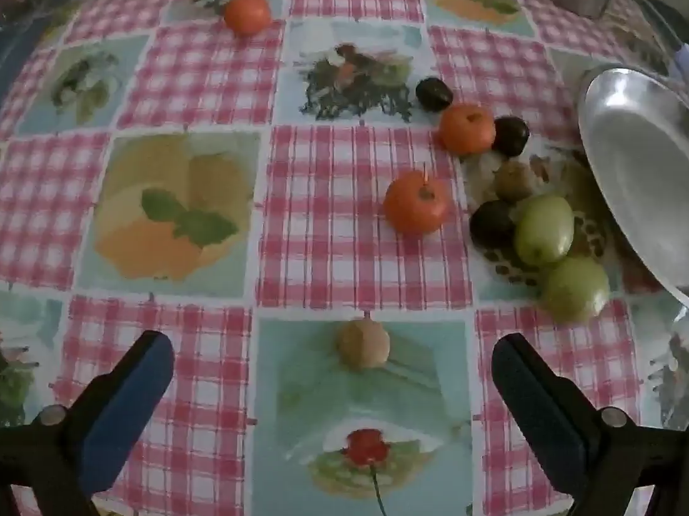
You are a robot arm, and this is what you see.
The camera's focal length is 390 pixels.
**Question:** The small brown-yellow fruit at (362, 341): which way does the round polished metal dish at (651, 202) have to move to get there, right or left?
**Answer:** left

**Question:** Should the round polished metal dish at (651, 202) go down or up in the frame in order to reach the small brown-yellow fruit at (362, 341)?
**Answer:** down

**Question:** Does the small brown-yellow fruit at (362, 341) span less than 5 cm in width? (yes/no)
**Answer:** Yes

